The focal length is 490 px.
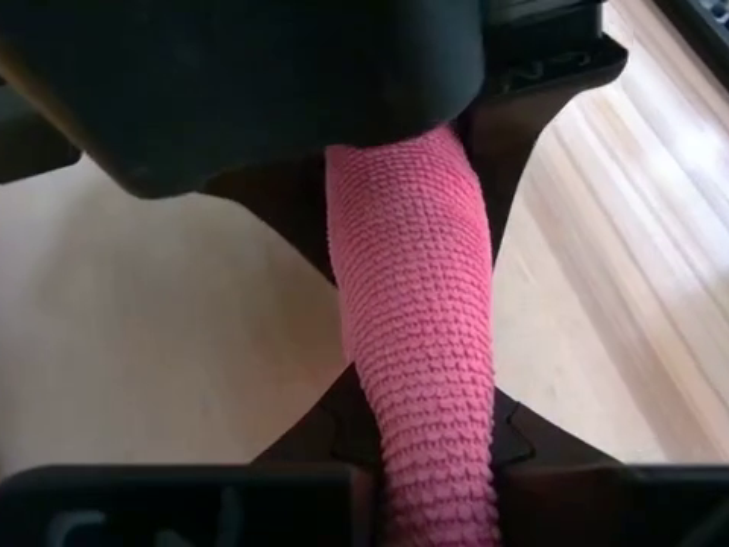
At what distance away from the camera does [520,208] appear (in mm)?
235

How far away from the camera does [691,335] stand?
0.234 m

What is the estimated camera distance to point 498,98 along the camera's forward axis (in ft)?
0.309

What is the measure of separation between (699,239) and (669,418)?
125mm

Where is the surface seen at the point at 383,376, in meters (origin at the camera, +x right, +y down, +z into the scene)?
(0.003, 0.016, 0.075)

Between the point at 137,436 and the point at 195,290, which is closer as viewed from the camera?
the point at 137,436

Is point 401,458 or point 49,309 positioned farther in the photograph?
point 49,309

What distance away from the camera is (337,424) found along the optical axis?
0.068 meters

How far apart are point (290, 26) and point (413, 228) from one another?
0.146 ft

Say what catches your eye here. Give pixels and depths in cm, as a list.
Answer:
- pink microfiber towel (410,289): 7.9 cm

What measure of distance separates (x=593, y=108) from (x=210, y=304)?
10.56 inches

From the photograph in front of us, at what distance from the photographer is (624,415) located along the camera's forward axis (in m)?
0.195

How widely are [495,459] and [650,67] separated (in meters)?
0.403

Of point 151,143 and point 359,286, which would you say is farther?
point 359,286

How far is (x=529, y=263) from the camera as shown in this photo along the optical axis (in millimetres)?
219

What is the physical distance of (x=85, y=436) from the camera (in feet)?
0.421

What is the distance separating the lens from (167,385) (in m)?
0.142

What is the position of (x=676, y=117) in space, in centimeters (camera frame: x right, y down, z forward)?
(21.7, -10.8, 34.2)
